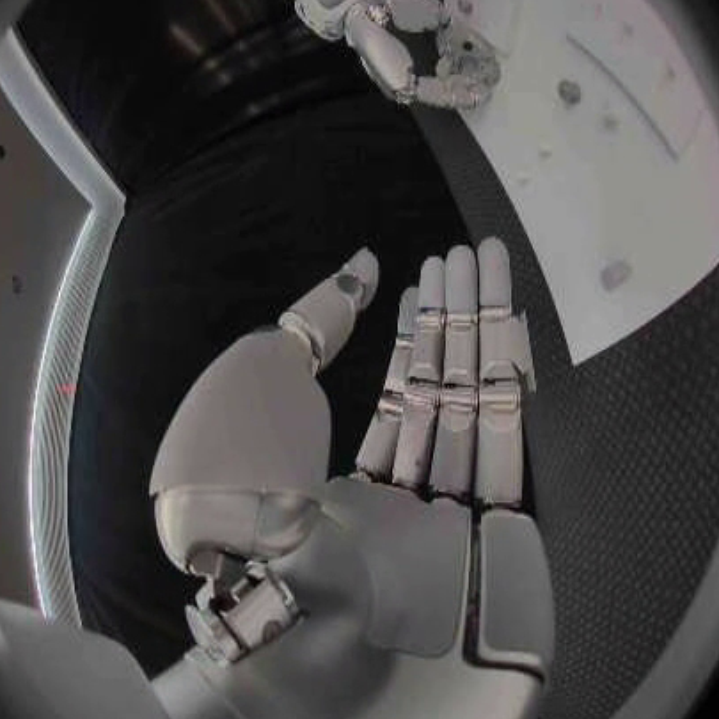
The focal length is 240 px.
Q1. which one is more distant point (199, 240) or point (229, 141)
A1. point (229, 141)

Q2. How far does point (238, 300) lie from the point of view of this shot?
A2. about 805 mm

Q3. What's the depth of point (451, 148) in this frame?
A3. about 351 mm

Q4. From this vantage point, how far off is point (141, 240)?
A4. about 1045 mm

Q5. Judge whether point (315, 174) lies more than 520 mm away from the camera. Write 1 for yes and 0 for no.
A5. 1

Q6. Guess how far point (260, 238) is from the lens.
A6. about 894 mm

